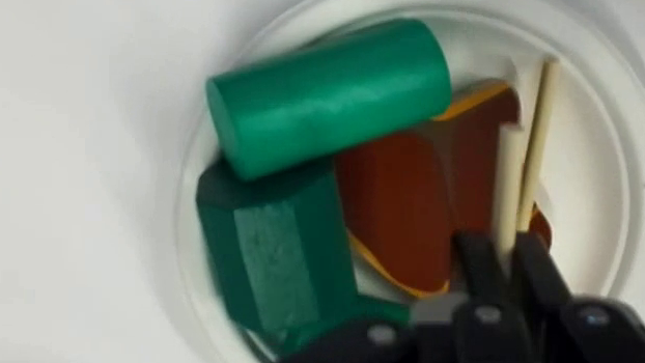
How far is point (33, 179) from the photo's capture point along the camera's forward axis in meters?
0.239

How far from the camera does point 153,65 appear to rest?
9.18 inches

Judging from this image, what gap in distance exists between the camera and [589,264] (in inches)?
9.84

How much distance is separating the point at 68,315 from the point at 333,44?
0.125m

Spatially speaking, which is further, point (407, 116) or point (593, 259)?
point (593, 259)

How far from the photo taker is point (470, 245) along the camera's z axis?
158 mm

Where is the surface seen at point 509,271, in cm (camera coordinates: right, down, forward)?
(3.8, 1.8, 15.1)

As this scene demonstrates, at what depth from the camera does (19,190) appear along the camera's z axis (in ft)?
0.785

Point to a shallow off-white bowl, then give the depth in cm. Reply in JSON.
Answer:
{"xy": [587, 166], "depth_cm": 24.5}

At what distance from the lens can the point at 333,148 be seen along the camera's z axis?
0.206 m

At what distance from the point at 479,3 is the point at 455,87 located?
26mm

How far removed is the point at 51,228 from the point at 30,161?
0.073 ft

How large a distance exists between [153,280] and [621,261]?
155 mm

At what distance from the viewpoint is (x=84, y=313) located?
9.87 inches

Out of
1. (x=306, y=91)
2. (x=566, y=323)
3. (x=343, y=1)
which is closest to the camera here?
(x=566, y=323)

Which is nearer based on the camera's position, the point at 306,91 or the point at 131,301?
the point at 306,91

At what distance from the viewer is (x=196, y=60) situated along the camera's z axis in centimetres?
23.4

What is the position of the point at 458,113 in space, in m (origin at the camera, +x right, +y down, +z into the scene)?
(0.040, -0.020, 0.219)
